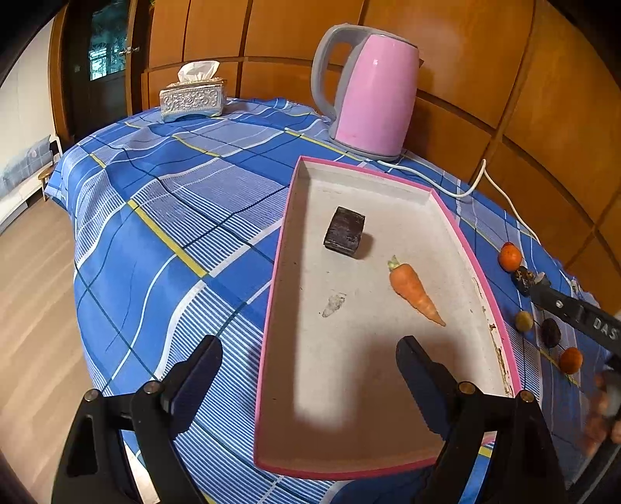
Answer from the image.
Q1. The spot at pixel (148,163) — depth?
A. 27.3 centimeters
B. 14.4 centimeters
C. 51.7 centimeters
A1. A

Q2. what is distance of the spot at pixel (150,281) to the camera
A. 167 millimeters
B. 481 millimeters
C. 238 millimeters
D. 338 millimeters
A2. A

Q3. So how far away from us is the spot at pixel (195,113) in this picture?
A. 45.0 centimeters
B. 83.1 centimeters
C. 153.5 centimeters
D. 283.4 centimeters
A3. A

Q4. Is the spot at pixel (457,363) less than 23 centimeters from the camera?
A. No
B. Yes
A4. B

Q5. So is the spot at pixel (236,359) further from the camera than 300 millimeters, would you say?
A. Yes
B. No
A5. B

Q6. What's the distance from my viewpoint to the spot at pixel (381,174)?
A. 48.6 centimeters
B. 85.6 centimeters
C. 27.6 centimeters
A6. C

